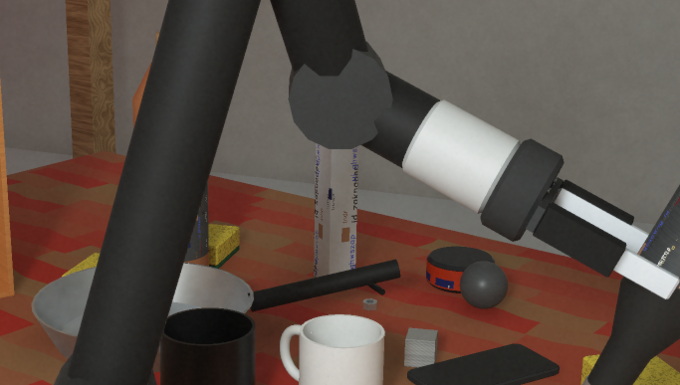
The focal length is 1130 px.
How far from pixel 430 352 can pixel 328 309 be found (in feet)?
0.63

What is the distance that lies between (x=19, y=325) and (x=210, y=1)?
0.69 meters

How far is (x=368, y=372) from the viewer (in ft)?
3.41

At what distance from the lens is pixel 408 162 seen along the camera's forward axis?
803 millimetres

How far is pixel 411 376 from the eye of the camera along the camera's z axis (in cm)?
114.6

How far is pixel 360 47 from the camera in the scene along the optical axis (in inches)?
31.24

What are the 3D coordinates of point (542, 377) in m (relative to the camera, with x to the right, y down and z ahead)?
(0.207, 0.190, 1.161)

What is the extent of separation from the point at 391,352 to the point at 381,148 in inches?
17.93

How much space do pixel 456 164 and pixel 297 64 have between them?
0.13 meters

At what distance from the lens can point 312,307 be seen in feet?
4.38

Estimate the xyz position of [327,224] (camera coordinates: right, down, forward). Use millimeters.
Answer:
(-16, 38, 1364)

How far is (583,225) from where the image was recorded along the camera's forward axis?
75.4cm

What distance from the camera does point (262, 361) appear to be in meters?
1.19

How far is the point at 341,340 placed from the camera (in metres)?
1.10
